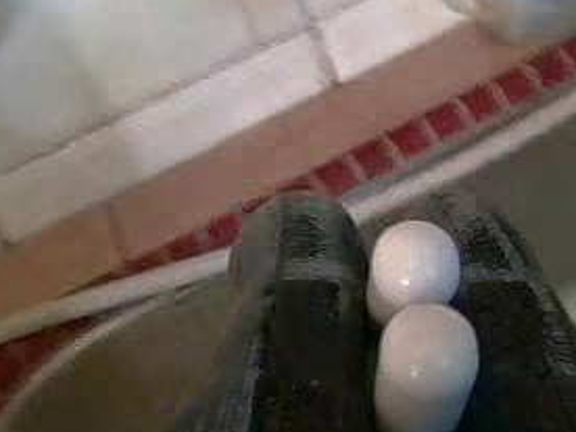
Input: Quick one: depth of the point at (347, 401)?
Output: Roughly 6.4 centimeters from the viewpoint.
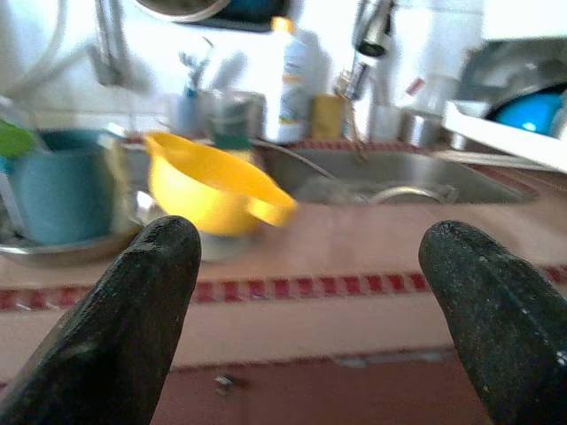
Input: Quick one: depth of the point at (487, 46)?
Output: Roughly 71.5 centimeters from the viewpoint.
